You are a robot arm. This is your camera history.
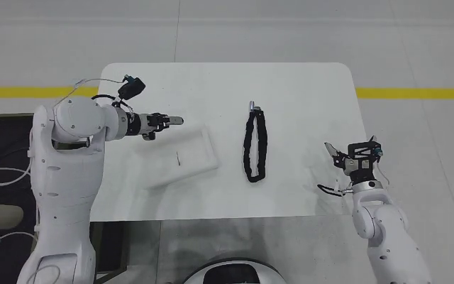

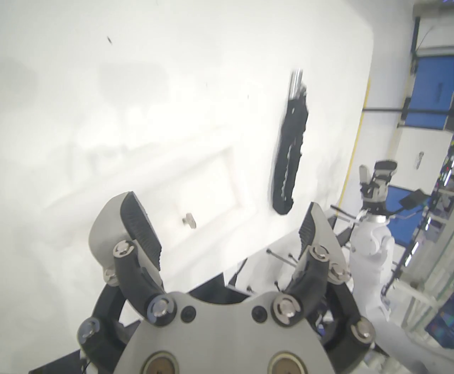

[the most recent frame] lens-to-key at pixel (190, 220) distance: 271 mm
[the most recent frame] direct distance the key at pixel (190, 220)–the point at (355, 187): 3627 mm
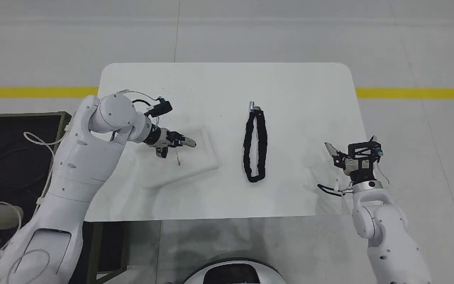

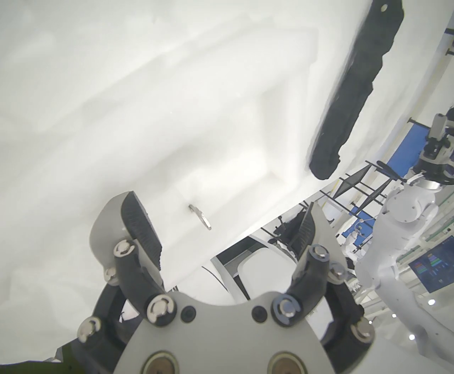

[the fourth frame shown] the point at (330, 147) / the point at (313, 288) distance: 264 mm
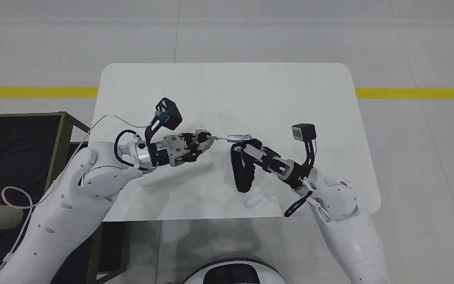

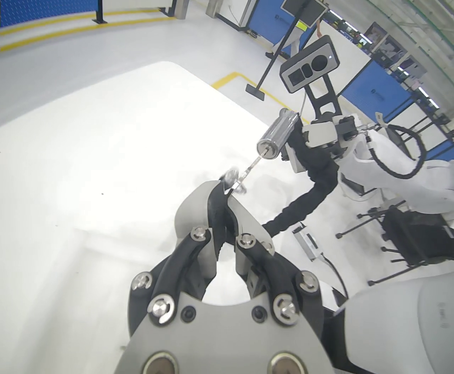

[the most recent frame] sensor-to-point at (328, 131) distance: 164 mm
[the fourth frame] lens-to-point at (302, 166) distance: 300 mm
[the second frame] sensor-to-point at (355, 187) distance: 2957 mm
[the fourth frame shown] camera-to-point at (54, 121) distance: 89 mm
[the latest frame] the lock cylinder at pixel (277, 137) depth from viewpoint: 128 mm
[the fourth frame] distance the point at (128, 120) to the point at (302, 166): 281 mm
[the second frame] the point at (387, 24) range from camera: 1927 mm
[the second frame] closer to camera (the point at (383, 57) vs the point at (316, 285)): The point at (316, 285)
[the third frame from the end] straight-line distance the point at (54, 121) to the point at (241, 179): 167 mm
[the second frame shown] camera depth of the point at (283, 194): 397 mm
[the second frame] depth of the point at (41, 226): 172 mm
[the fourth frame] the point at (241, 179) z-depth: 205 mm
